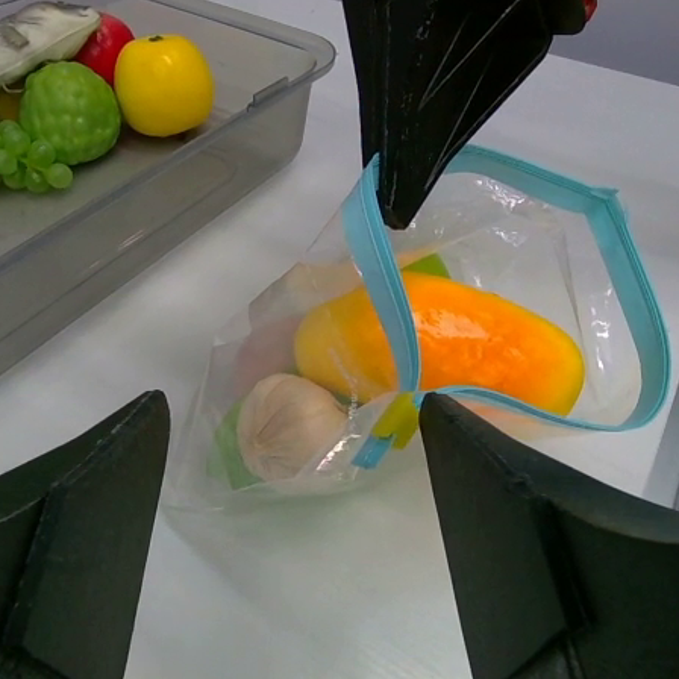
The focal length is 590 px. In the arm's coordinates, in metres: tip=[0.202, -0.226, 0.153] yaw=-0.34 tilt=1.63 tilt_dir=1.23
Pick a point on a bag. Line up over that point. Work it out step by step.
Bag: at (455, 284)
Where the gripper would land: (304, 611)
Gap right in the image ≈ 0.061 m
Gap up in the image ≈ 0.093 m
Image right, in the arm's axes = (cos(yaw), sin(yaw)) = (cos(-0.34), sin(-0.34)) = (0.943, -0.333)
Image up, in the arm's axes = (-sin(yaw), cos(yaw)) = (0.333, 0.943)
Move = gap right × image right + gap up × image up = 0.061 × (0.943, -0.333) + 0.093 × (0.333, 0.943) = (0.088, 0.067) m
Goal = tip + move = (0.202, -0.226) + (0.088, 0.067) = (0.290, -0.159) m
Distance to move = √(0.088² + 0.067²) = 0.111 m
Lined up to begin with (within 0.02 m)? 0.111 ≥ 0.02, so no
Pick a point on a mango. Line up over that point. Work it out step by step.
Mango: at (479, 338)
Where the gripper would land: (304, 611)
Gap right in the image ≈ 0.066 m
Gap up in the image ≈ 0.066 m
Image right, in the arm's axes = (cos(yaw), sin(yaw)) = (cos(-0.34), sin(-0.34)) = (0.943, -0.333)
Image up, in the arm's axes = (-sin(yaw), cos(yaw)) = (0.333, 0.943)
Move = gap right × image right + gap up × image up = 0.066 × (0.943, -0.333) + 0.066 × (0.333, 0.943) = (0.084, 0.040) m
Goal = tip + move = (0.202, -0.226) + (0.084, 0.040) = (0.286, -0.186) m
Distance to move = √(0.084² + 0.040²) = 0.093 m
Lined up to begin with (within 0.02 m)? 0.093 ≥ 0.02, so no
